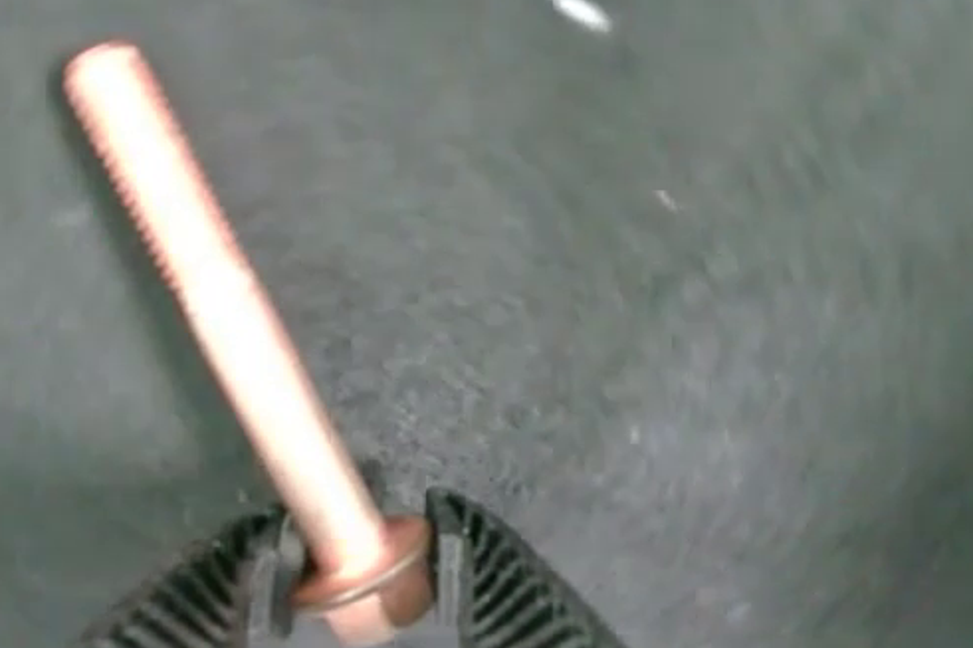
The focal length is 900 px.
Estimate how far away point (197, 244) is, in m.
0.110
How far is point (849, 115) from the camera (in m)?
0.110
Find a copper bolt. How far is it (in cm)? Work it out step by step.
Position in the image: (367, 581)
Opposite edges: (127, 45), (391, 632)
Span in the image = √((391 - 127)² + (632 - 45)²) = 644 px
Real span ≈ 7.9 cm
Depth = focal length × real span / span in the image = 900 × 7.9 / 644 = 11.0 cm
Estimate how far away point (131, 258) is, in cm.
11.6
